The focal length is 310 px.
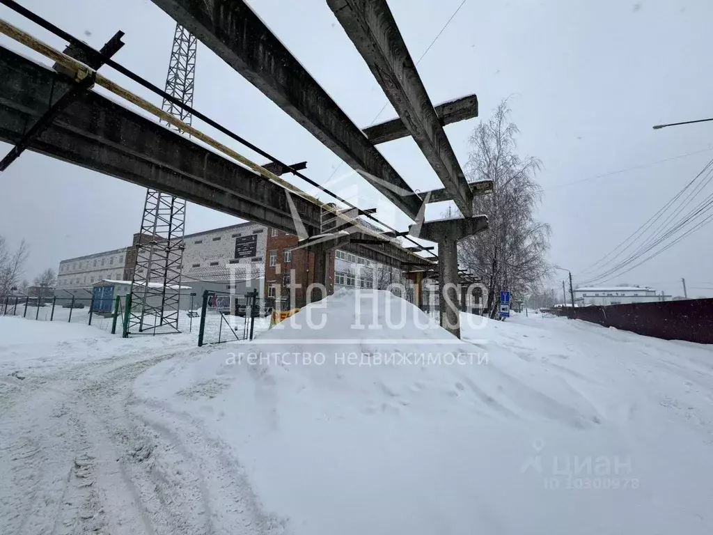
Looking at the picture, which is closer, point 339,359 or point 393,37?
point 393,37

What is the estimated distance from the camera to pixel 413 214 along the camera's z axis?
27.9 feet

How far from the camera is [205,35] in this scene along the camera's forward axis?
9.15 ft

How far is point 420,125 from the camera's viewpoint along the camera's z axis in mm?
4320

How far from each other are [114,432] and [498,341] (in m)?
8.15

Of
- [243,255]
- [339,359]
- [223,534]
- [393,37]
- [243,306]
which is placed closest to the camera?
[223,534]

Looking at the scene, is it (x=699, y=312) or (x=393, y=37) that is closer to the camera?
(x=393, y=37)

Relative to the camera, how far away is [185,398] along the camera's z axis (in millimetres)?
4906

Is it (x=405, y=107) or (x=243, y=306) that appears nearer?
(x=405, y=107)

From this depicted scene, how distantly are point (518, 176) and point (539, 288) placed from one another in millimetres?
8891

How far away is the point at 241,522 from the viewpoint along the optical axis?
245 cm

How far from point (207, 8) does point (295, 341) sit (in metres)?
5.02

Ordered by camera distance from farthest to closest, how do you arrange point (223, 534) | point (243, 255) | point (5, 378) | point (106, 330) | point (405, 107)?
point (243, 255), point (106, 330), point (5, 378), point (405, 107), point (223, 534)

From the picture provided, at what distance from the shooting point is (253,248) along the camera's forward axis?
37.3m

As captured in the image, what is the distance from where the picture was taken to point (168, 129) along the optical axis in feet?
17.3

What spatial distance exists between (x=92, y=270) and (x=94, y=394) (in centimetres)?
7203

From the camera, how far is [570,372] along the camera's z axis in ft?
17.9

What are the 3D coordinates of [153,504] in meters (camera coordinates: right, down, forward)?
(-1.78, 2.08, 2.70)

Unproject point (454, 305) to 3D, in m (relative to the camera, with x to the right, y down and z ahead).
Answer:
(2.77, 1.08, 8.70)

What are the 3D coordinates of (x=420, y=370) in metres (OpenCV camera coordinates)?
(1.01, 1.63, 4.83)

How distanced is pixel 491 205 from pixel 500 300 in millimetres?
5510

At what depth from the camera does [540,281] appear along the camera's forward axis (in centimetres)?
2097

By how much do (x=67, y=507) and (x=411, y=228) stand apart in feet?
28.4
